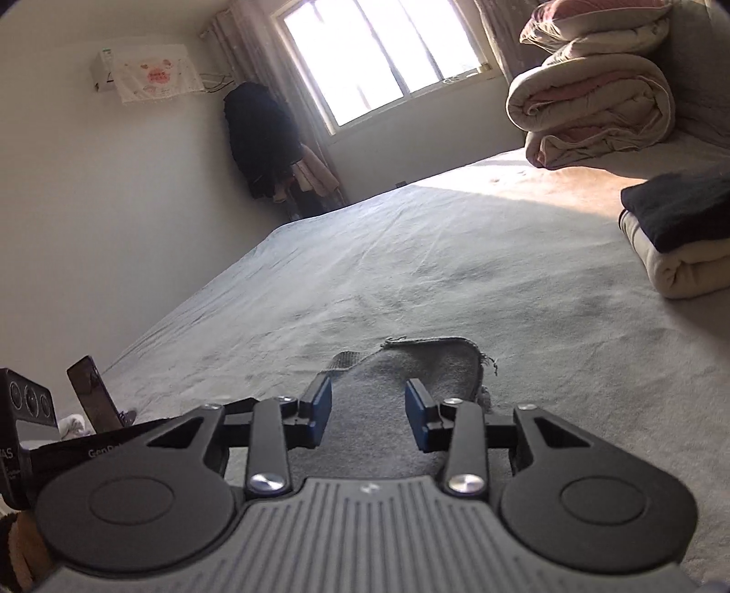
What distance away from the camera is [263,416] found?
0.085 meters

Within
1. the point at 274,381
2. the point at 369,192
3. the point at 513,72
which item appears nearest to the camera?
the point at 274,381

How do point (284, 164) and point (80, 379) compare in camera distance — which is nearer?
point (80, 379)

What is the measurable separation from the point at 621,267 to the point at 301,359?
16.10 inches

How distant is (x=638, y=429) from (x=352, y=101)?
2802 mm

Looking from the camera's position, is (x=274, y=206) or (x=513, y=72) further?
(x=274, y=206)

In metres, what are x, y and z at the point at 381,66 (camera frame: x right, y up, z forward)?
(0.113, 1.807, 2.148)

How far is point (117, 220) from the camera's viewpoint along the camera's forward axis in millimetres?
1522

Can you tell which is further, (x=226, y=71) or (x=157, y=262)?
(x=226, y=71)

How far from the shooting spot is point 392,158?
93.95 inches

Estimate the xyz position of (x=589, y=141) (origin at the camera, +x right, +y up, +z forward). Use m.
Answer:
(0.574, 0.413, 0.660)

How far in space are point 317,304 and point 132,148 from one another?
77.04 inches

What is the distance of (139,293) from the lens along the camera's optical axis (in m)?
1.614

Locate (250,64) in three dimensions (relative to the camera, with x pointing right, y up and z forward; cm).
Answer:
(-95.6, 195.9, 217.0)

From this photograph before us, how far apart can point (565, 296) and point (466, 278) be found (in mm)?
159

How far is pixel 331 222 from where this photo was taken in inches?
55.71

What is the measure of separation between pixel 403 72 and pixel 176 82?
1691 millimetres

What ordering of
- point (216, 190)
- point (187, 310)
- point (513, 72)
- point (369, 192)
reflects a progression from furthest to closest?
point (369, 192) → point (216, 190) → point (513, 72) → point (187, 310)

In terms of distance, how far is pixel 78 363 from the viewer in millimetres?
441

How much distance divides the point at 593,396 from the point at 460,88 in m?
2.401

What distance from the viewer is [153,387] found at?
608 mm

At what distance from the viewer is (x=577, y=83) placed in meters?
0.614

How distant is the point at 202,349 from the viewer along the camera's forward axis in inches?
26.50
